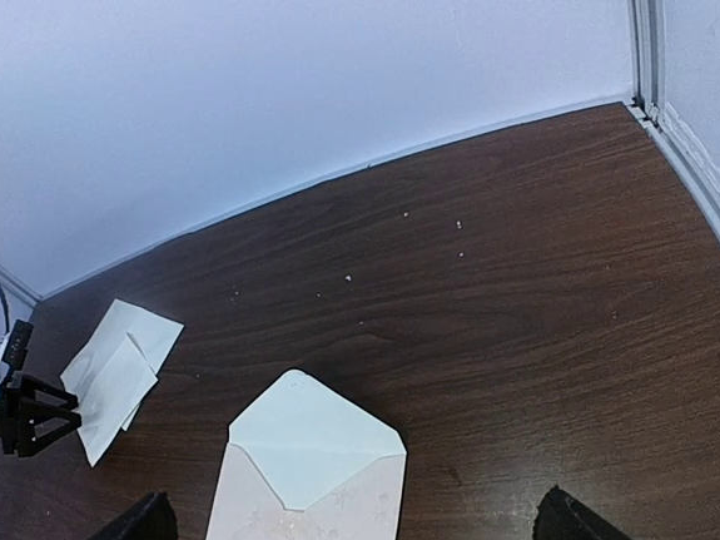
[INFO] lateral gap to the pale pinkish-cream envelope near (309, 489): 3.2 cm left
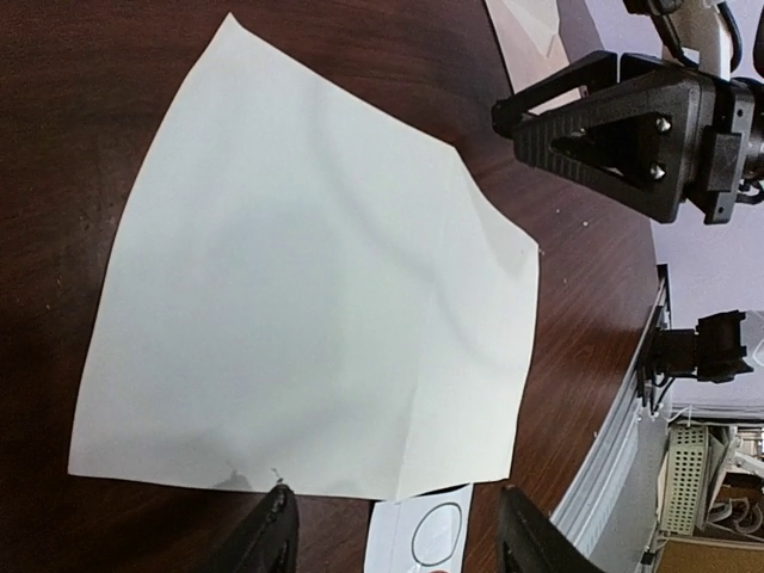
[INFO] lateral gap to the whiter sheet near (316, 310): 2.5 cm left
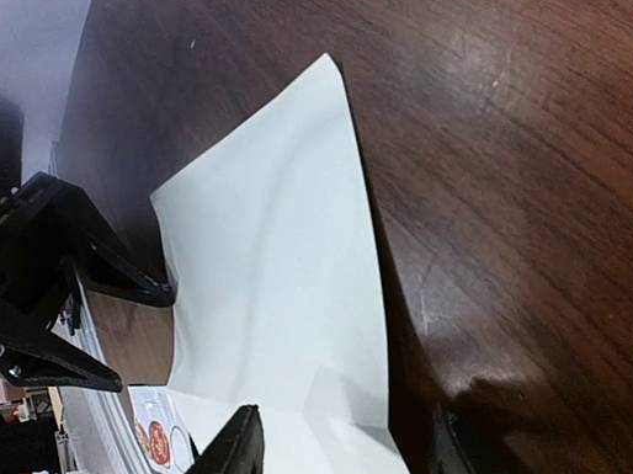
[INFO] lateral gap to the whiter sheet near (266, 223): 2.7 cm left
